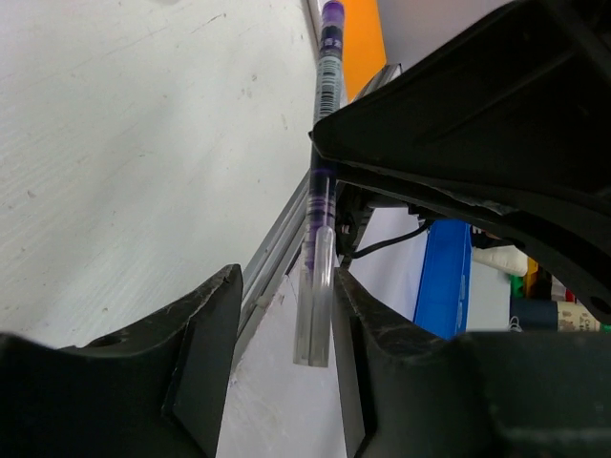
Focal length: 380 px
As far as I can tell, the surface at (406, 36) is 23.9 inches from the camera.
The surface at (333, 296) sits 5.1 inches from the camera.
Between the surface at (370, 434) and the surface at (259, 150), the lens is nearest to the surface at (370, 434).
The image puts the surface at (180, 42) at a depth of 9.0 inches.
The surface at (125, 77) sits 7.8 inches from the camera.
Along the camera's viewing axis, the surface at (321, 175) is 5.1 inches out.
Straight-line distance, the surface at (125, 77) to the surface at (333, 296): 6.4 inches.
